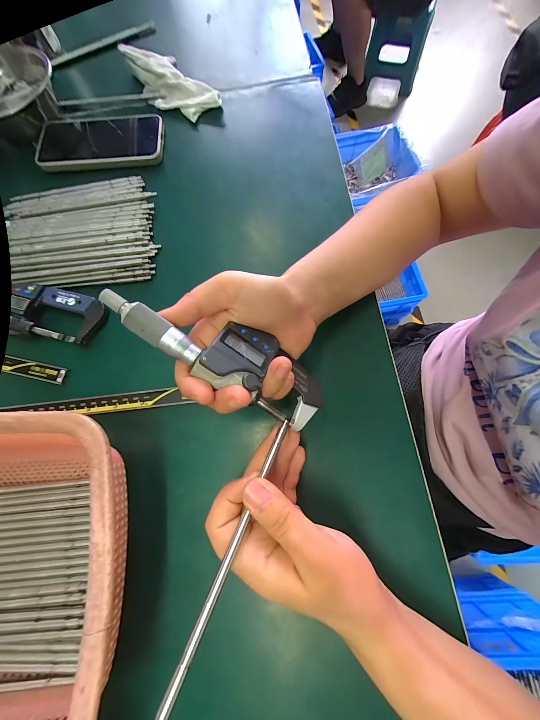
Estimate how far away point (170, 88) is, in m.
0.34
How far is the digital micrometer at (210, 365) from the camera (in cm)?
17.8
